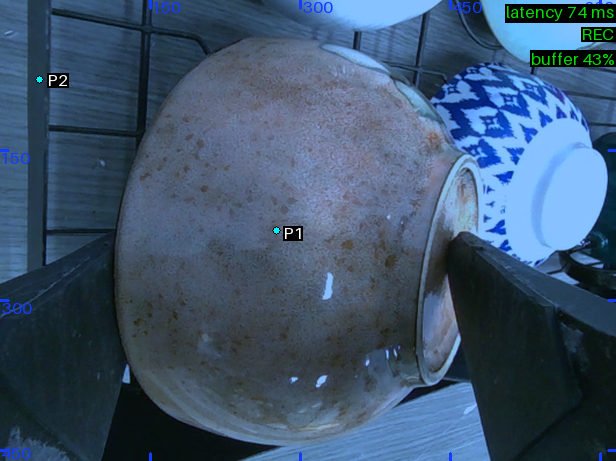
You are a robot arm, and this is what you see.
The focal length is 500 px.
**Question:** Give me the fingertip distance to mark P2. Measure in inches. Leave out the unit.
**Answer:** 4.2

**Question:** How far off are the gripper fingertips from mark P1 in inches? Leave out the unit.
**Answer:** 1.7

